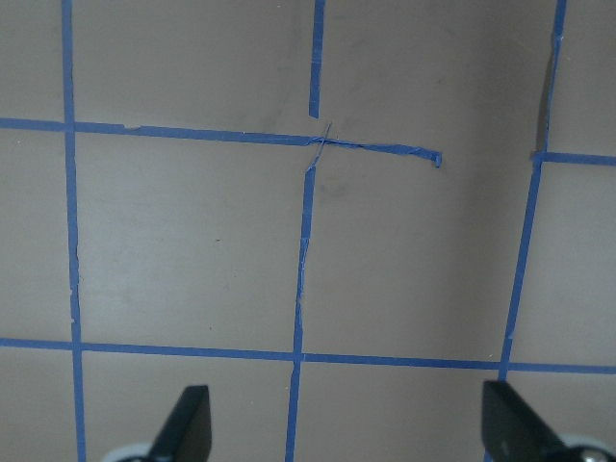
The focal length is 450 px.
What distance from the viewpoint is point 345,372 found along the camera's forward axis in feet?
1.674

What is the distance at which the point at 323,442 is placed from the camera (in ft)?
1.732

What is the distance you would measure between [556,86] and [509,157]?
8.3 centimetres

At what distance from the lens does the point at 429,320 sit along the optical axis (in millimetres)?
500

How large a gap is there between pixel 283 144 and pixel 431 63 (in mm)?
168

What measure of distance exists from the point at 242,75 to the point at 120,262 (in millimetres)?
233

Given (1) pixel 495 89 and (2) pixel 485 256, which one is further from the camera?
(2) pixel 485 256

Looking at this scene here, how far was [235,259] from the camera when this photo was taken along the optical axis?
48.0 cm

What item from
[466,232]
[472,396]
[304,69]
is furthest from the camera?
[472,396]

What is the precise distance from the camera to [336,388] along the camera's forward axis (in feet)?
1.686

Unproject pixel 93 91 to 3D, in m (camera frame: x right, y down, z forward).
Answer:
(-0.213, -0.139, 0.441)

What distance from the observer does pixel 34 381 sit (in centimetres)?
50.3

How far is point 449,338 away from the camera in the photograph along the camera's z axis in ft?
1.657

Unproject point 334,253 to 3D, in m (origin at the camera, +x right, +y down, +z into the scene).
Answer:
(0.027, 0.023, 0.481)

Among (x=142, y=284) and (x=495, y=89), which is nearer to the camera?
(x=495, y=89)

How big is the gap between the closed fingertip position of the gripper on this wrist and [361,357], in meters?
0.360

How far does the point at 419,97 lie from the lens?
17.74 inches

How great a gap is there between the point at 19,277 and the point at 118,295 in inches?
4.18

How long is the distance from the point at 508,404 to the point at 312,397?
16.40 inches

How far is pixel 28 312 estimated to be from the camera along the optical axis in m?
0.486

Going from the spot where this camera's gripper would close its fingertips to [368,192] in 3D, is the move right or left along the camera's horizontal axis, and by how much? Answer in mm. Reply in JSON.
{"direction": "right", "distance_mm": 50}

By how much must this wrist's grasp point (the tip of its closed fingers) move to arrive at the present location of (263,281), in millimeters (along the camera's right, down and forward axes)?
(-62, -5, 326)

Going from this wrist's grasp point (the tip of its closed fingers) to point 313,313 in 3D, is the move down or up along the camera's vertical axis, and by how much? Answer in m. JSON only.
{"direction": "down", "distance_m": 0.032}

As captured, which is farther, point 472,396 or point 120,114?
point 472,396

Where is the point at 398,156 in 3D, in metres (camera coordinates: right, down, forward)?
(0.093, -0.079, 0.462)

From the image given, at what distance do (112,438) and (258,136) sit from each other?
0.388 meters

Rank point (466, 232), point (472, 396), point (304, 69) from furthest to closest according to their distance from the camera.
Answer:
point (472, 396) → point (466, 232) → point (304, 69)
